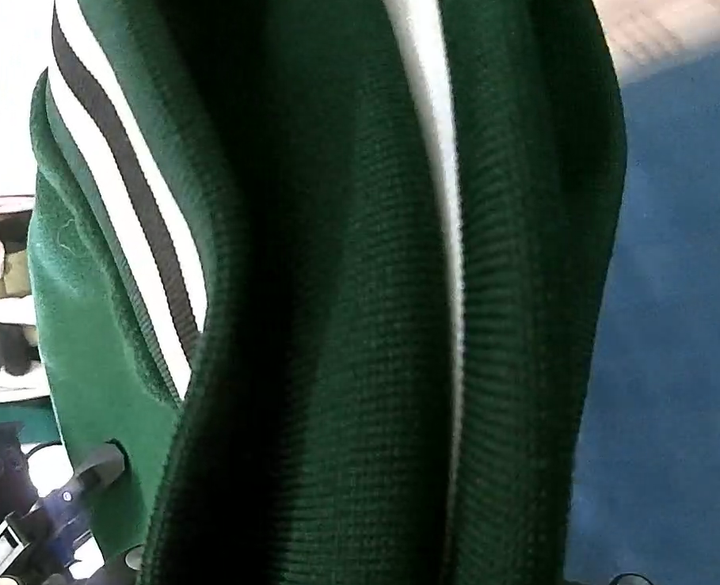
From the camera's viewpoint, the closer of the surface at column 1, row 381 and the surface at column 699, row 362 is the surface at column 699, row 362.
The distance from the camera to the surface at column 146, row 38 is 6.8 cm.
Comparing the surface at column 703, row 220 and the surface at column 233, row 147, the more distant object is the surface at column 703, row 220.
